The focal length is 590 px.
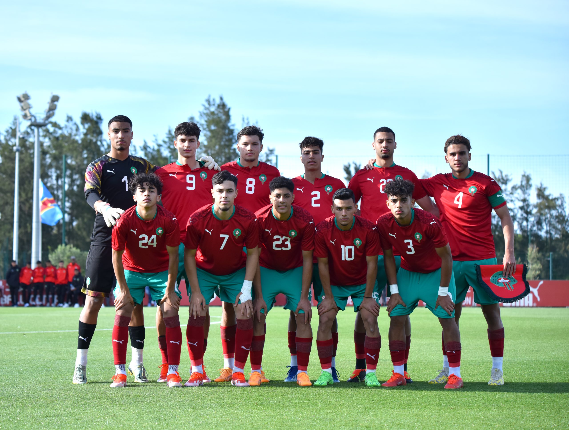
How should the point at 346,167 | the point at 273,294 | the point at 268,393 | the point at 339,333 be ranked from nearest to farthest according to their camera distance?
the point at 268,393 < the point at 273,294 < the point at 339,333 < the point at 346,167

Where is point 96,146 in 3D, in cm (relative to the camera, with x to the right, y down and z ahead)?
(-1704, -621, 5303)

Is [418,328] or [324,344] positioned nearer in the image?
[324,344]

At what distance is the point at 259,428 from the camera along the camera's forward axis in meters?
3.70

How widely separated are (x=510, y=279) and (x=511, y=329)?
664 cm

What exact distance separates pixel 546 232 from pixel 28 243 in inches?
1632

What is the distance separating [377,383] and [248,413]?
5.55ft

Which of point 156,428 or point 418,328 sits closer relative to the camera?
point 156,428

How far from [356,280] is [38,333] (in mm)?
7319

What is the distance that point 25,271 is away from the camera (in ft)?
76.0

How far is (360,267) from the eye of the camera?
581cm

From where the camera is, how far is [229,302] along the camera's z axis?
5945 millimetres

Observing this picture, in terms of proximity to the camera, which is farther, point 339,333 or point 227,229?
point 339,333

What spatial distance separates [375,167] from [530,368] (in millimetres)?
2825

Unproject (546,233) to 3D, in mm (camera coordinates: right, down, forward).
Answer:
(14231, 1007, 31750)

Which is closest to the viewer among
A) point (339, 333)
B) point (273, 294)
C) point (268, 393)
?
point (268, 393)

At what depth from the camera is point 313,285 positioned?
617 centimetres

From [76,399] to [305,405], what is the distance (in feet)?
6.00

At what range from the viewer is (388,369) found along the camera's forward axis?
657 centimetres

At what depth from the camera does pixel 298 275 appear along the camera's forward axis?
232 inches

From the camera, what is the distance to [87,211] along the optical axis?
52.0m

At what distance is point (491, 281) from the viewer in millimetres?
5773

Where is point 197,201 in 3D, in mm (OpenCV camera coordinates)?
(-937, -142, 6273)
